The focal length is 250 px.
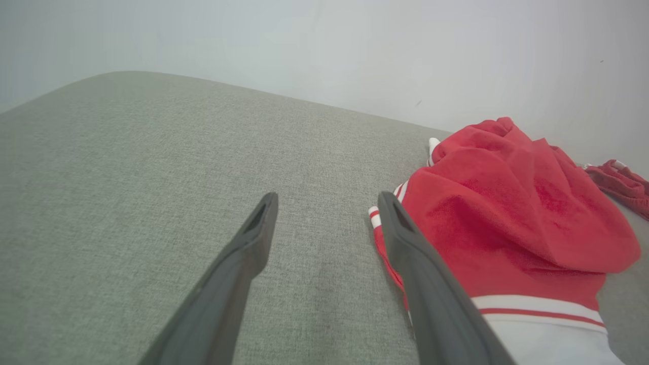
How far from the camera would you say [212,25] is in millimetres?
486

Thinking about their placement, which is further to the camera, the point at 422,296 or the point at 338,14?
the point at 338,14

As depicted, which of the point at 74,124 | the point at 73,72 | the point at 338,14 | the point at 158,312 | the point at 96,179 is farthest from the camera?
the point at 73,72

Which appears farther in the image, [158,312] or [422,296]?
[158,312]

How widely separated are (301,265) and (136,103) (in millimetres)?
291

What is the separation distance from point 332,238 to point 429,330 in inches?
5.21

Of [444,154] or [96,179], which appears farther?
[444,154]

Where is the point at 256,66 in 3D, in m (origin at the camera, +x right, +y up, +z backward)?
(-0.150, 0.277, -0.534)

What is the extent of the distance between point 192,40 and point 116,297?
1.802ft

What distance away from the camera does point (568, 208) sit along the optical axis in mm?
213

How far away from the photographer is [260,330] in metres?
0.142

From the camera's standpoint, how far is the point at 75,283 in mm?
136

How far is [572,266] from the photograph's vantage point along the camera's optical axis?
0.187 meters

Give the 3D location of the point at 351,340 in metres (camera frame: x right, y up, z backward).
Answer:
(0.016, -0.090, -0.147)

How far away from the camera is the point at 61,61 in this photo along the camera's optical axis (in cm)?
51.4

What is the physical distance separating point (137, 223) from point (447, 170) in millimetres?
260

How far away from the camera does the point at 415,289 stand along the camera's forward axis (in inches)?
2.85

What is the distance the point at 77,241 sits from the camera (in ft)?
0.500

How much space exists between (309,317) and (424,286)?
0.104 meters

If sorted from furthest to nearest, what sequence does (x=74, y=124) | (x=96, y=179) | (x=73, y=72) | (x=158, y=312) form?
(x=73, y=72)
(x=74, y=124)
(x=96, y=179)
(x=158, y=312)

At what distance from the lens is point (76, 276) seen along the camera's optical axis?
139mm

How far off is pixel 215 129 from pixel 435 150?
0.250 meters

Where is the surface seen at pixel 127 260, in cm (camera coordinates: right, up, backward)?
(-12.5, -4.4, -15.1)
